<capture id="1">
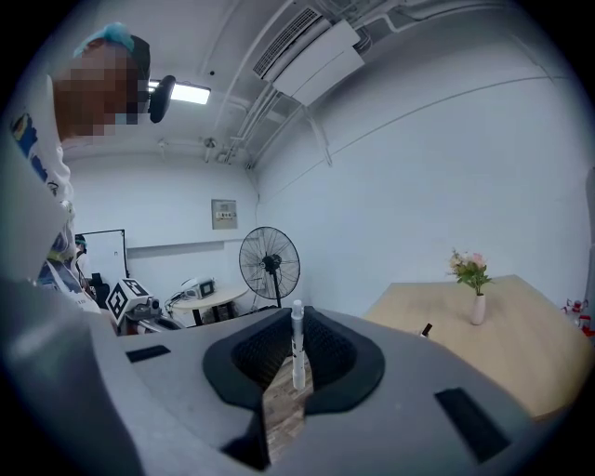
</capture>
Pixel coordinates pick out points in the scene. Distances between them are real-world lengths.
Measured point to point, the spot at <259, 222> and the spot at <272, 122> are 1.84 metres apart.
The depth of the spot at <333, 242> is 1.50 metres.
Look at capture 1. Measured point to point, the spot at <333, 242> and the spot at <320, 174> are 0.81 metres apart.
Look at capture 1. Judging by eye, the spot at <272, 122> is 1.92 metres from the camera.
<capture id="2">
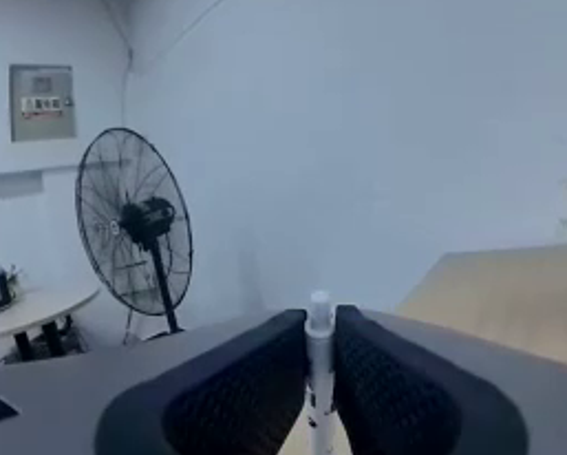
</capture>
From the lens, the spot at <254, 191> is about 1.66 metres away.
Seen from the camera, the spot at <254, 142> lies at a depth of 1.57 metres.
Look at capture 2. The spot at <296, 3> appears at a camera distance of 1.20 metres.
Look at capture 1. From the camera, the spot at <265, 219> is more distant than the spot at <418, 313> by 2.07 metres.
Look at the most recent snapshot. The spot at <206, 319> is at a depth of 2.32 metres.
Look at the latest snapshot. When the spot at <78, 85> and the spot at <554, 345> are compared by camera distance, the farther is the spot at <78, 85>.
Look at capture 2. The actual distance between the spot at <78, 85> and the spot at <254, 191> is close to 1.71 metres.
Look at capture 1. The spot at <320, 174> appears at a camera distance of 1.57 metres.
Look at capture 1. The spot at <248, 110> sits 1.55 metres from the camera.
